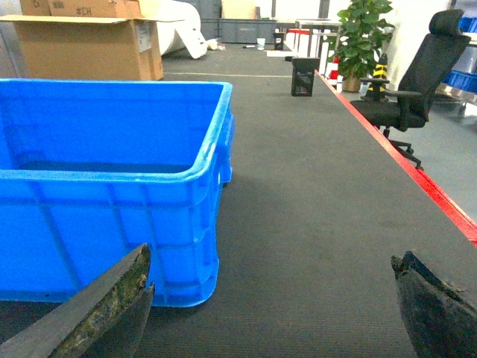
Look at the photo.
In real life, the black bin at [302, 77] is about 13.3 centimetres long.
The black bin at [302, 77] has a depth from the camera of 108.3 centimetres.
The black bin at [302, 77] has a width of 7.9 centimetres.
